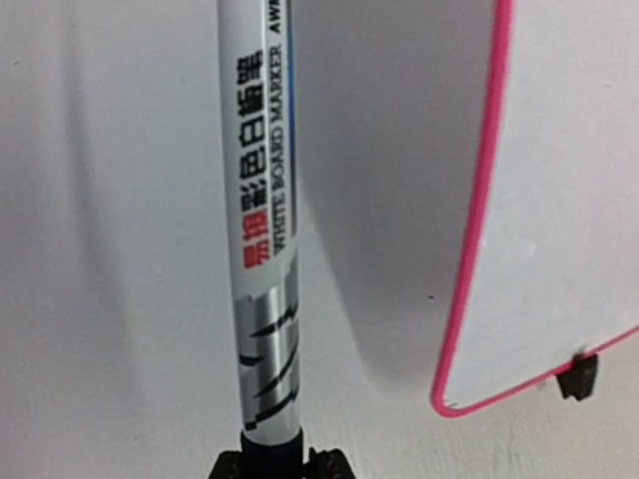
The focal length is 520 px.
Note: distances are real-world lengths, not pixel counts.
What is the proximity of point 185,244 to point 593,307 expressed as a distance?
227mm

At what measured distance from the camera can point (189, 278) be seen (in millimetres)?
291

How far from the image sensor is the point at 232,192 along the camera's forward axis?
7.0 centimetres

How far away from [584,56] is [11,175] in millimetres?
306

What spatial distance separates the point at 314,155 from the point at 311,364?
0.129 meters

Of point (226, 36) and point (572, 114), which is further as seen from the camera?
point (572, 114)

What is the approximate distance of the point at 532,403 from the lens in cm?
32.0

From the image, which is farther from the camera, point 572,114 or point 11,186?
point 11,186

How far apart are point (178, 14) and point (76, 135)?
0.371ft

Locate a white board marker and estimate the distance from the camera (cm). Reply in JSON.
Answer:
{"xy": [261, 151], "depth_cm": 6.8}

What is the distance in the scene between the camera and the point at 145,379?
0.271 meters

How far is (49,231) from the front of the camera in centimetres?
27.7

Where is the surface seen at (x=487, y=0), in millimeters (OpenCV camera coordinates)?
(147, -202, 402)

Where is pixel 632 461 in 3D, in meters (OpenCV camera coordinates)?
(0.238, 0.171, 0.328)

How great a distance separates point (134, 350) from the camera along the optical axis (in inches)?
10.77

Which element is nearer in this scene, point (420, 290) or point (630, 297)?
point (630, 297)

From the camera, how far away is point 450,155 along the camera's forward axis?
0.350 metres

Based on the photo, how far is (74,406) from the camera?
0.258 meters
